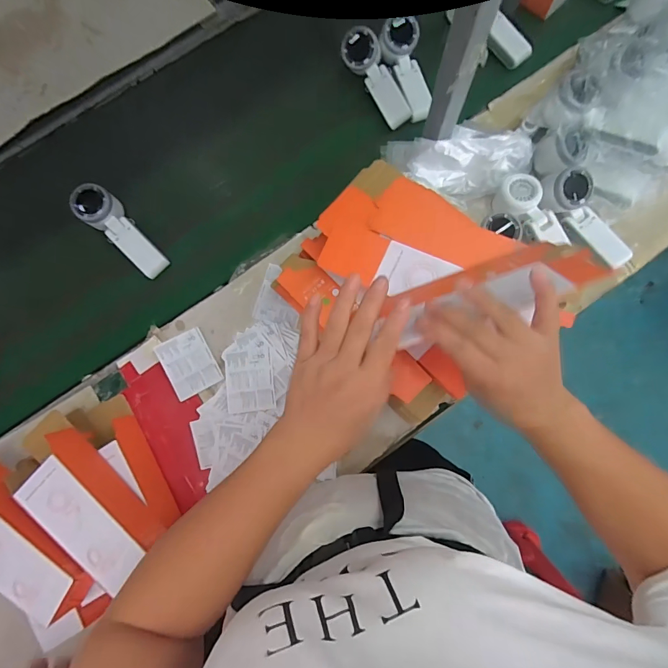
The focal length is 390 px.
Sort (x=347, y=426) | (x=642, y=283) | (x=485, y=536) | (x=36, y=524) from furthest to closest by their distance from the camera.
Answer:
(x=642, y=283) → (x=36, y=524) → (x=485, y=536) → (x=347, y=426)

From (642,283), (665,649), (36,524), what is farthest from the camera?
(642,283)

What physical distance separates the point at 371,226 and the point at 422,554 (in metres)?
0.338

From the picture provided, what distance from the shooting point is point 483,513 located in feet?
1.481

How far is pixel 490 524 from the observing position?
0.440m

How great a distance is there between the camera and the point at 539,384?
11.87 inches

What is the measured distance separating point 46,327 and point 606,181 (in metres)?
0.899

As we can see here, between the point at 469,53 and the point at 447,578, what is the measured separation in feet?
1.563

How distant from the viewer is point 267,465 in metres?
0.314

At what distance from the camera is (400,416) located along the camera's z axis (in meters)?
0.545

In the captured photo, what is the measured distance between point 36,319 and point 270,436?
520 mm

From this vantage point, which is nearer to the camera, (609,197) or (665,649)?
(665,649)

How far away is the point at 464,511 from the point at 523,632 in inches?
9.77

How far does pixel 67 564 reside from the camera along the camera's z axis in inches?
17.71

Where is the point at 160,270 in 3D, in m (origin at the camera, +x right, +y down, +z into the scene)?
(-0.274, -0.100, 0.620)

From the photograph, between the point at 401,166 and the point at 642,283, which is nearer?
the point at 401,166

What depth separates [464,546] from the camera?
1.240 ft

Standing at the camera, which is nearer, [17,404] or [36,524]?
[36,524]

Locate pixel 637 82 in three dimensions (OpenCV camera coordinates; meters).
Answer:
(0.403, -0.333, 0.520)

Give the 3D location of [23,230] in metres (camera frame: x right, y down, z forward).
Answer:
(-0.490, -0.163, 0.619)

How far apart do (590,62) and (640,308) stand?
3.378 ft

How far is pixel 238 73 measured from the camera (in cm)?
67.7

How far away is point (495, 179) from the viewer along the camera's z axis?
1.861 feet
